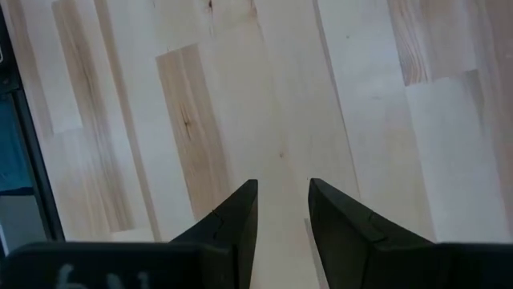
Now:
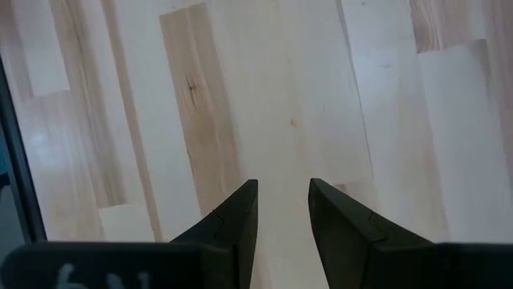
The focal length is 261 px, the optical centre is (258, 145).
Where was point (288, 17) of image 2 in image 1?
[274, 53]
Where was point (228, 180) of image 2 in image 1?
hidden
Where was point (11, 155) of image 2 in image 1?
[38, 184]
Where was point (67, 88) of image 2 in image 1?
[81, 127]
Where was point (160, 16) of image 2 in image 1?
[157, 57]
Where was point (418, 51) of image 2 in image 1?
[406, 84]
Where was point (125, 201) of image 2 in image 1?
[133, 226]
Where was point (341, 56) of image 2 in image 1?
[327, 90]
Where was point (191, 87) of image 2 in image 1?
[186, 123]
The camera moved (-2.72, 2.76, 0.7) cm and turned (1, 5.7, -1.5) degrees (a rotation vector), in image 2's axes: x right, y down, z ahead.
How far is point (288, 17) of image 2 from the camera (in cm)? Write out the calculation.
In image 1: (274, 53)
Lens distortion: small
Corrected for the turn = (274, 53) rotated by (-1, -5.7, 1.5) degrees = (250, 58)
Disparity in y = 58 - 17 = 41 px
Pixels from centre = 58 - 145 = -87 px
Depth = (focal length × move down - pixels from centre × move ahead) / disparity = (261 × 2.76 - (-87) × 0.7) / 41 = (720.36 - (-60.9)) / 41 = 781.26 / 41 = 19.1 cm
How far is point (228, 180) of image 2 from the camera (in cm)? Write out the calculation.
In image 1: hidden, so can't triangulate
Estimated depth ≈ 19.6 cm
